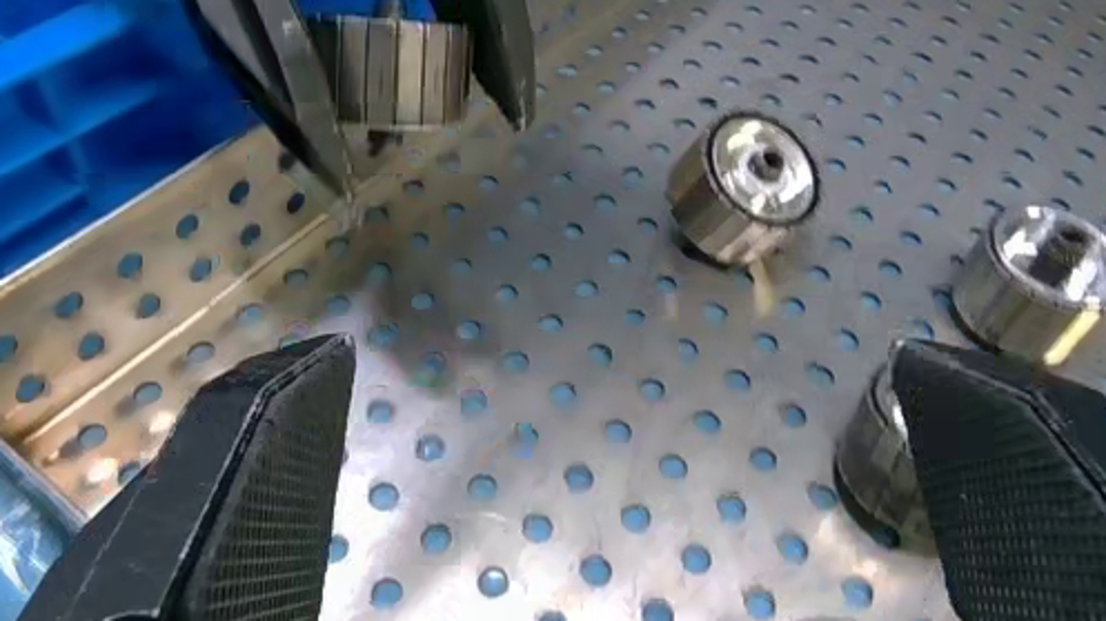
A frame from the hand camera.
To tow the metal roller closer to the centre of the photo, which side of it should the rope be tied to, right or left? left
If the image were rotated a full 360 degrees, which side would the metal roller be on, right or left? right
